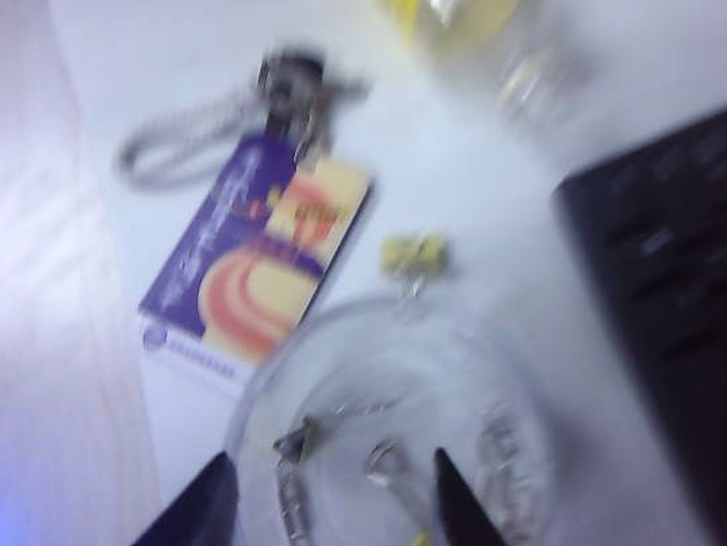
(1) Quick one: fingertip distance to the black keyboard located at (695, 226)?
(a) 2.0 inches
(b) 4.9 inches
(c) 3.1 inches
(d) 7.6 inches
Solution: d
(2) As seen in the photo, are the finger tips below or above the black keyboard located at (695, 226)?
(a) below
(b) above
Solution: a
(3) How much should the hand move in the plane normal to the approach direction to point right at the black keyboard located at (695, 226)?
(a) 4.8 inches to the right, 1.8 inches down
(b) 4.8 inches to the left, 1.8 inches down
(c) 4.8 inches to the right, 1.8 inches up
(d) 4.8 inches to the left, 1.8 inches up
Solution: a
